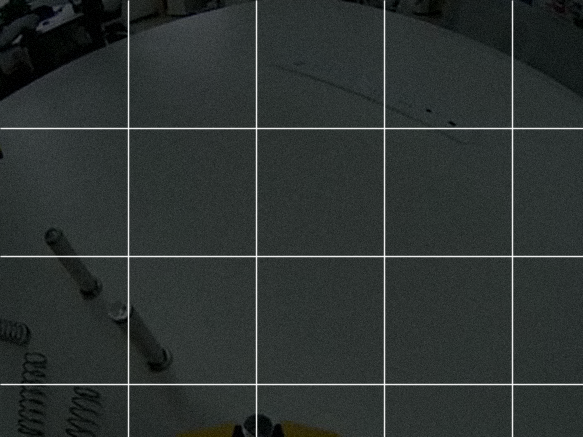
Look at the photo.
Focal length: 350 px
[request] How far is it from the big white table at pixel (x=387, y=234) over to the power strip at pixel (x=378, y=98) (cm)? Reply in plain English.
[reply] Looks like 23.1 centimeters.
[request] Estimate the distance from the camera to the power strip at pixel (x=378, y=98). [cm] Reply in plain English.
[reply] Roughly 40.7 centimeters.
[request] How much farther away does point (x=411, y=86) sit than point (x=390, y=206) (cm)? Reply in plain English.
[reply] Approximately 17.5 centimeters.
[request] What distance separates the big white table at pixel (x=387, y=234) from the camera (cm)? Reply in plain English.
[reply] About 24.8 centimeters from the camera.
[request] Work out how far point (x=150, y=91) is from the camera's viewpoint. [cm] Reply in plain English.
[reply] Roughly 42.6 centimeters.
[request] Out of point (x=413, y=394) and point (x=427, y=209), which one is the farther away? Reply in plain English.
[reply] I'd go with point (x=427, y=209).
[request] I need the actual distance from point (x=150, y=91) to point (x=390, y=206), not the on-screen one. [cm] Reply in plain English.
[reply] Somewhere around 35.3 centimeters.
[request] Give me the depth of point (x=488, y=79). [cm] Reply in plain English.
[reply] Roughly 52.2 centimeters.
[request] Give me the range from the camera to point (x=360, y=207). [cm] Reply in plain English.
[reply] The camera is 26.6 centimeters from point (x=360, y=207).
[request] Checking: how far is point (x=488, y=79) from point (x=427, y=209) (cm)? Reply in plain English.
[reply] Around 43.6 centimeters, point to point.
